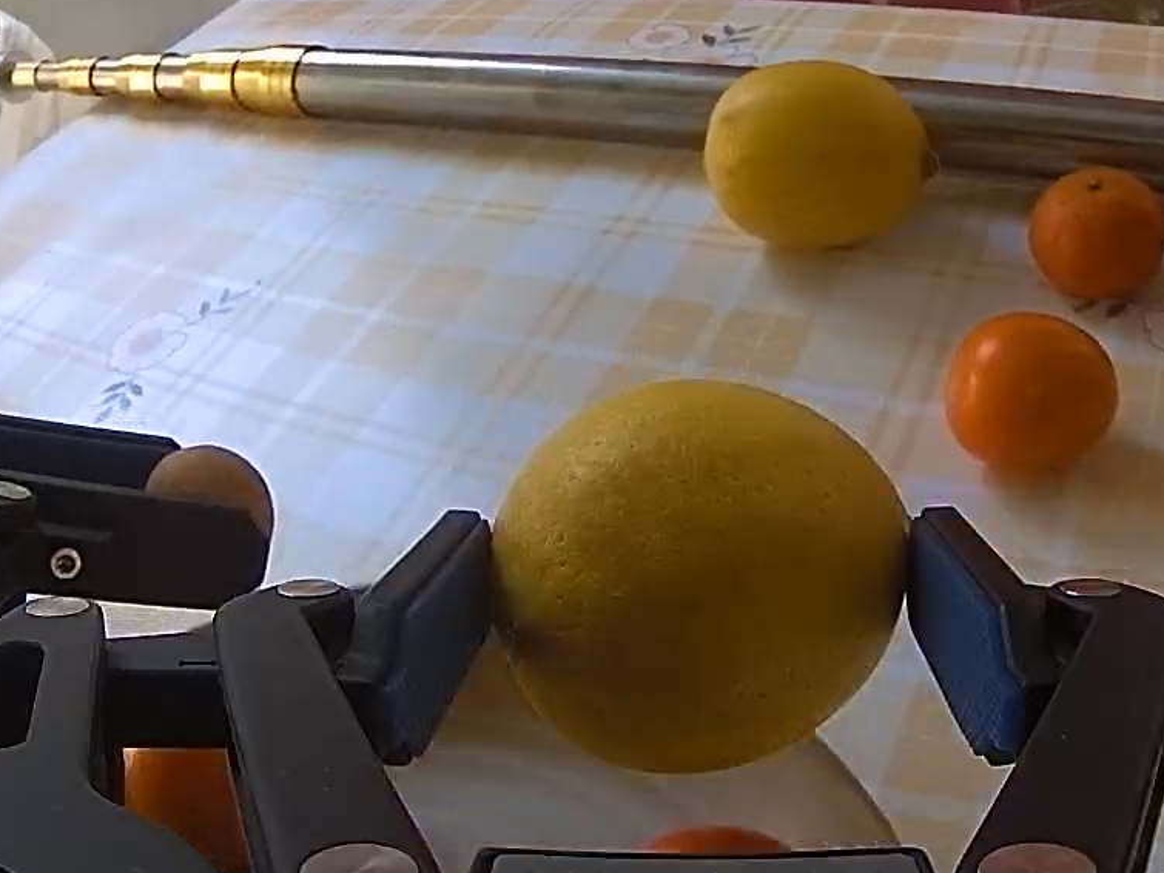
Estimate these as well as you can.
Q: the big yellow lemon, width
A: 47mm
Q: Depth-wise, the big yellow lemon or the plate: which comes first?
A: the big yellow lemon
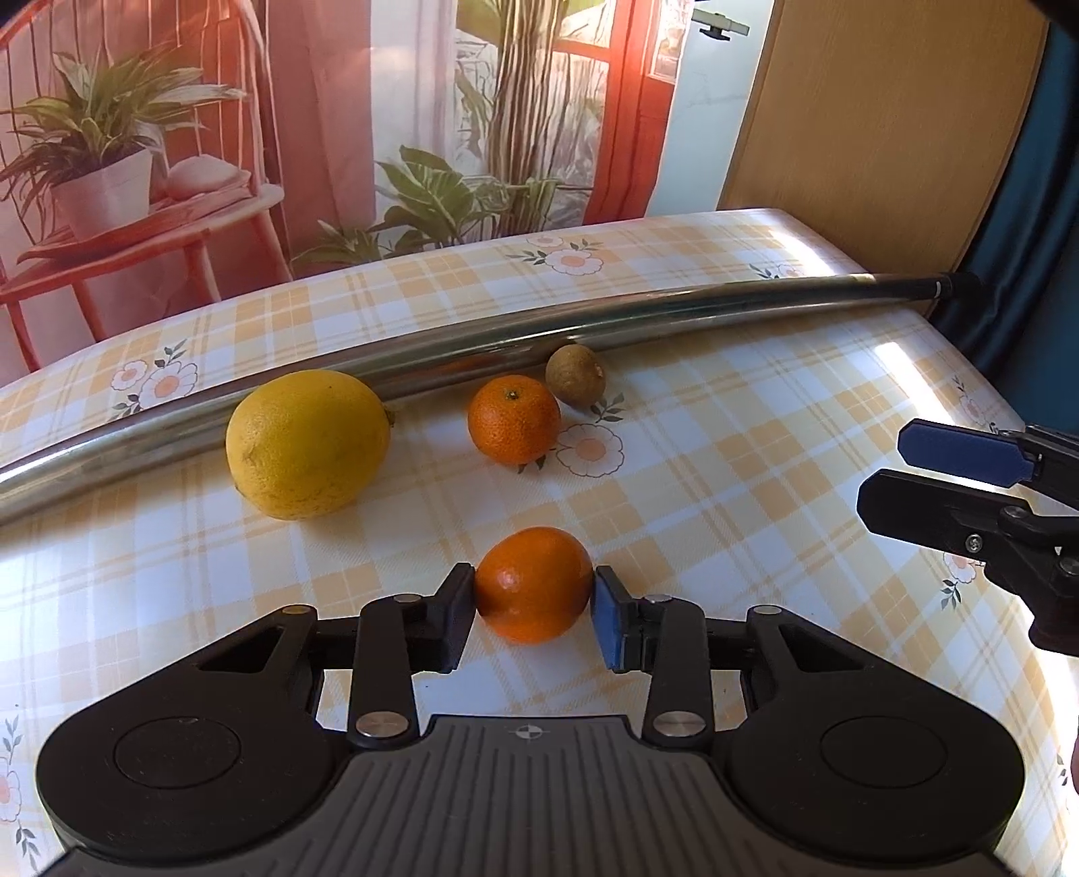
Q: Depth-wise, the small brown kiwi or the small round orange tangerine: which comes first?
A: the small round orange tangerine
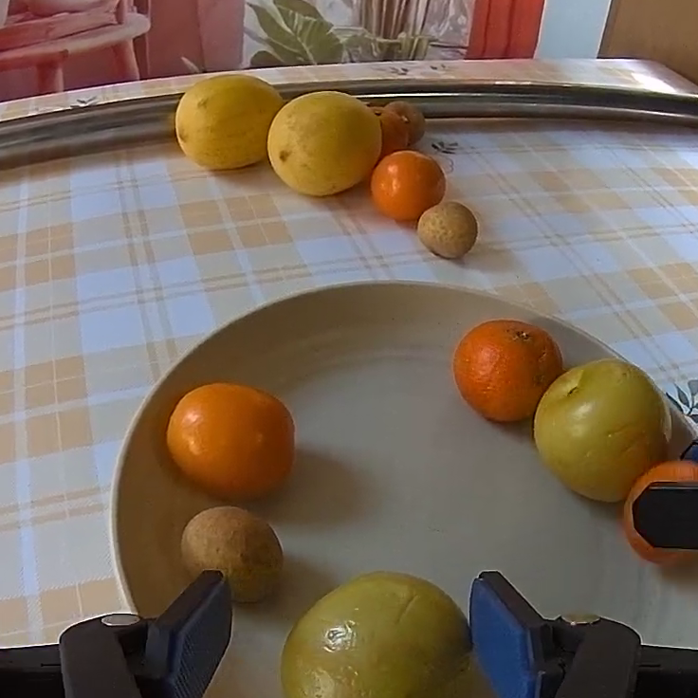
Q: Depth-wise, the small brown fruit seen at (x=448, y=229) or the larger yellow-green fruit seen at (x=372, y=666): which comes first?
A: the larger yellow-green fruit
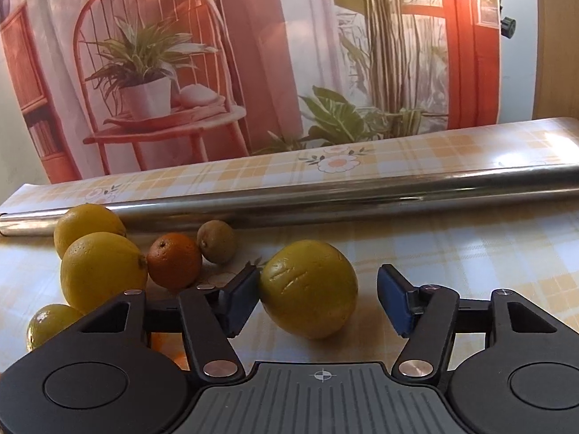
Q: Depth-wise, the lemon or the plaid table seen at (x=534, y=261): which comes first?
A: the lemon
